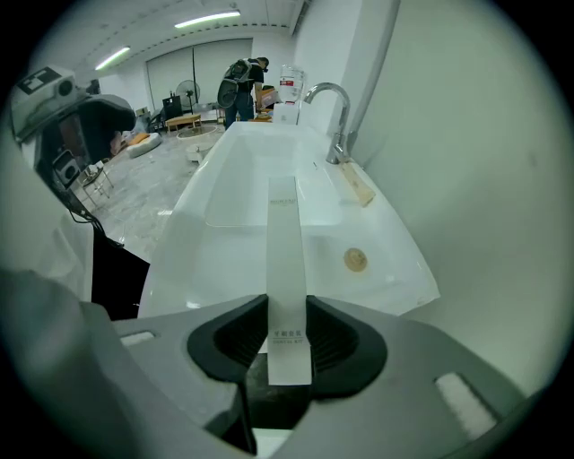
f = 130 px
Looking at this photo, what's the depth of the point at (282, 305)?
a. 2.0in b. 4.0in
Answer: b
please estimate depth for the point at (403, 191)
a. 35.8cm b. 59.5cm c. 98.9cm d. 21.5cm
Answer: a
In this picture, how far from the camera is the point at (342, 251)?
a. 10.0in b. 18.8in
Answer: a
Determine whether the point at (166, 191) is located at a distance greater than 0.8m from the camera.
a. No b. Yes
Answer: b
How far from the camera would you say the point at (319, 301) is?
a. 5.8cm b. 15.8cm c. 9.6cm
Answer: c
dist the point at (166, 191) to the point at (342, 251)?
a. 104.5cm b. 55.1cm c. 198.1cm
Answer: c
